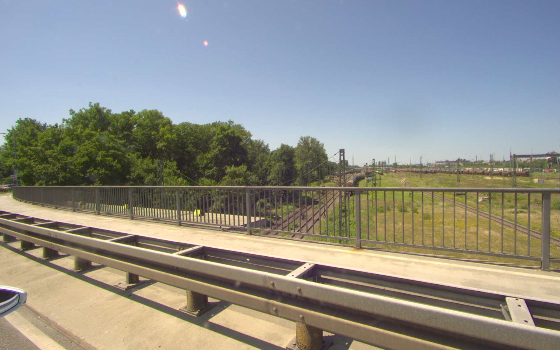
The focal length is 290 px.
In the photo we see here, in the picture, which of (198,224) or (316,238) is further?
(316,238)

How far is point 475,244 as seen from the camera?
34.7 meters

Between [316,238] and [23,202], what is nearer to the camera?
[23,202]

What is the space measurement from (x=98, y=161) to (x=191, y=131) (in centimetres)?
3720

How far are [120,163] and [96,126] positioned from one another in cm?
1372

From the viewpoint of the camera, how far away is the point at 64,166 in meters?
37.5

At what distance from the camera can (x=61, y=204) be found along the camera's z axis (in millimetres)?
12620

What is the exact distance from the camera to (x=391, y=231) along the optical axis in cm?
4317

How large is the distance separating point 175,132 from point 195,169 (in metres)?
9.20

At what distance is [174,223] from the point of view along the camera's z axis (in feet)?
25.5

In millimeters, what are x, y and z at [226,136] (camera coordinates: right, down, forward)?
(-13145, -10475, 70330)

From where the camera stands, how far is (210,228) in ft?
22.6

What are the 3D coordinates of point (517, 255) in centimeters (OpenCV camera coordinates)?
(2499, 759, 3021)

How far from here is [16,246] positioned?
241 inches

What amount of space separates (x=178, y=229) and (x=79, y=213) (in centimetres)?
647

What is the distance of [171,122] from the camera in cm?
6708

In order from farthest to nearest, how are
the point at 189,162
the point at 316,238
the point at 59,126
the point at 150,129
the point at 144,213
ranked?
the point at 189,162, the point at 150,129, the point at 59,126, the point at 316,238, the point at 144,213

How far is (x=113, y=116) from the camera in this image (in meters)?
60.9

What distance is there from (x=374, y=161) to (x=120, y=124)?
55.8 metres

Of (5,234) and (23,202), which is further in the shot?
(23,202)

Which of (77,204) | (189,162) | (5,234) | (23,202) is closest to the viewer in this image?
(5,234)

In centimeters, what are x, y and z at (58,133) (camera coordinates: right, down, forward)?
(-3312, -678, 4272)

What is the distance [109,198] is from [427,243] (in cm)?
3603
